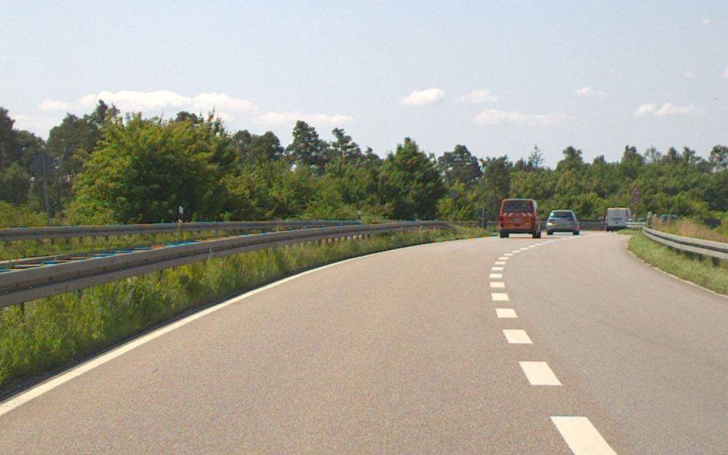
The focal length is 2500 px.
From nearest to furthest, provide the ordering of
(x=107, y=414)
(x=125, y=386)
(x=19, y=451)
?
(x=19, y=451)
(x=107, y=414)
(x=125, y=386)

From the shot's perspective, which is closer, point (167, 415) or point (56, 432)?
point (56, 432)

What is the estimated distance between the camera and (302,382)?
20568mm

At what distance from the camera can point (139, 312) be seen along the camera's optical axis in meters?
27.5

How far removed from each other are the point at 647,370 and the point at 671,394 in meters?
2.60

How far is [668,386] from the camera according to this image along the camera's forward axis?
20.6 m

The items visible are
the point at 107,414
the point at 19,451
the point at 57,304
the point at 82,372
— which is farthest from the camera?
the point at 57,304

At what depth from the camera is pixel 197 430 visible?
1615 cm

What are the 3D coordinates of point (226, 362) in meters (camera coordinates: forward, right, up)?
(22.70, -1.25, -1.21)

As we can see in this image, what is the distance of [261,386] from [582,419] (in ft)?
11.7

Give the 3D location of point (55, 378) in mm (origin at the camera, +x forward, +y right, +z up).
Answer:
(20330, -2512, -1220)

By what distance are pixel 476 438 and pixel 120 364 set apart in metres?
7.14

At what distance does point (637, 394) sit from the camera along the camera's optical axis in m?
19.8

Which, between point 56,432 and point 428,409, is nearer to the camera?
point 56,432

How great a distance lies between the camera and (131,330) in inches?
1028

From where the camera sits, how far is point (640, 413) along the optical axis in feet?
58.9

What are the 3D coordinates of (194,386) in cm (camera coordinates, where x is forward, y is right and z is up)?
(1976, -135, -125)

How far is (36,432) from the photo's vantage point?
627 inches

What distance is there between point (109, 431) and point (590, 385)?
573cm

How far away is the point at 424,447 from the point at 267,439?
103 cm

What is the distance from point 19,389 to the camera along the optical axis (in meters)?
19.0

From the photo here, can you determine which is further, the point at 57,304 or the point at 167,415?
the point at 57,304

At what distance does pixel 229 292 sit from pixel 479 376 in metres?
15.4
